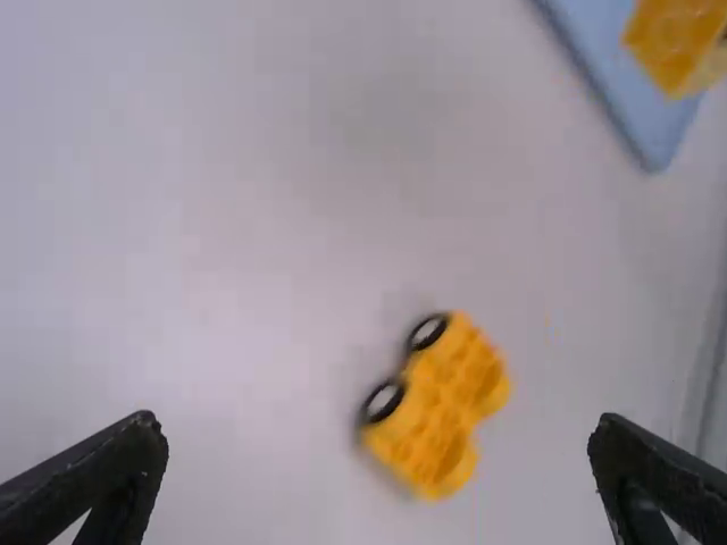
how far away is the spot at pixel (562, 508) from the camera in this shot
Close to 29.3cm.
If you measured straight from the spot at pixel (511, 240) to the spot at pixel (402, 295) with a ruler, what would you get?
Estimated: 11.3cm.
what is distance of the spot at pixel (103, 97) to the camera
It's 20.1cm away.
